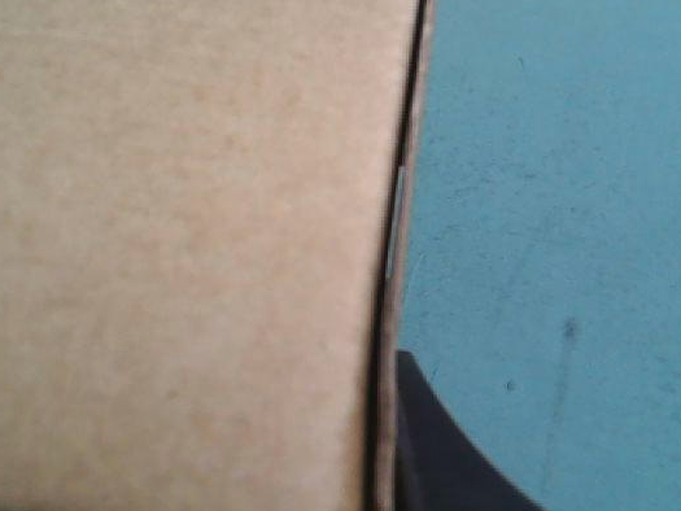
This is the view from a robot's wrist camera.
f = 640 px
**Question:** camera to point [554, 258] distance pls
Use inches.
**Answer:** 11.7in

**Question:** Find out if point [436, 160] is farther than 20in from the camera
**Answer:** No

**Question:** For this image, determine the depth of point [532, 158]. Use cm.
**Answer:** 31.8cm

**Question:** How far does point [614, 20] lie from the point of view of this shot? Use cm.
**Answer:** 35.2cm

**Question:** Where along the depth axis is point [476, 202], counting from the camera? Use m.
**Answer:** 0.309m

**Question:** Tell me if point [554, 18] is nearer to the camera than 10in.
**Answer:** No

